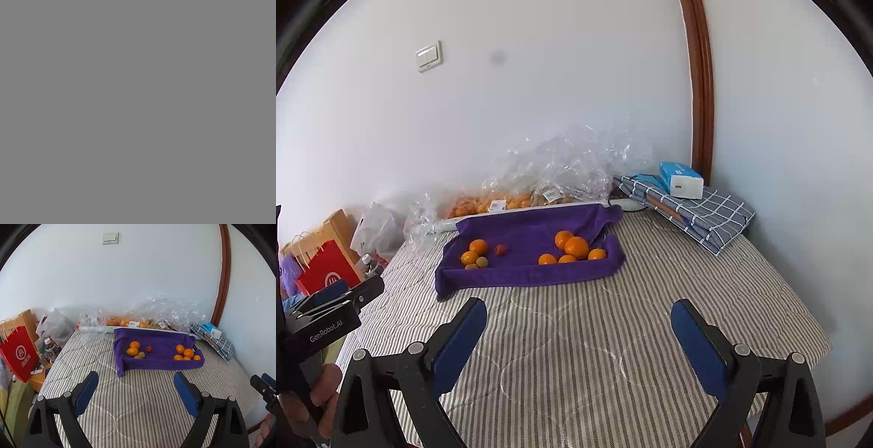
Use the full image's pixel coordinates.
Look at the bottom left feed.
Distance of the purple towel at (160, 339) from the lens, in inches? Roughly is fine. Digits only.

19

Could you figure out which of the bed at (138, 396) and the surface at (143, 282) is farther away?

surface at (143, 282)

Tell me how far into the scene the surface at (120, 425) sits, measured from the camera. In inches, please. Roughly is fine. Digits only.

7

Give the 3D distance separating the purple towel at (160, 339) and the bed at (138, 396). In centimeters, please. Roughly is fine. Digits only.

30

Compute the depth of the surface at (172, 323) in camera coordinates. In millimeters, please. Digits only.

550

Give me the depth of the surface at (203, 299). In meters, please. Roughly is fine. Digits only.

0.59

